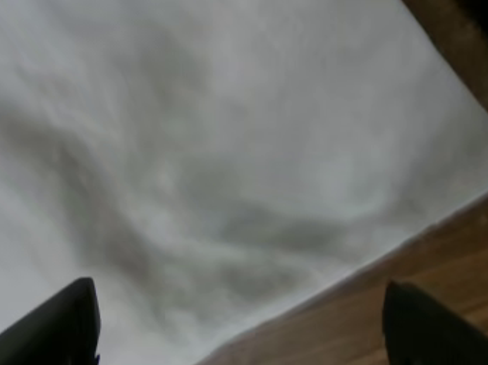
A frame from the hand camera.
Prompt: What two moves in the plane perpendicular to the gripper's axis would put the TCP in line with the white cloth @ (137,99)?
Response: 27 millimetres left; 34 millimetres up

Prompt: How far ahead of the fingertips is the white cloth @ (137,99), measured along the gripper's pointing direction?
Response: 30 millimetres

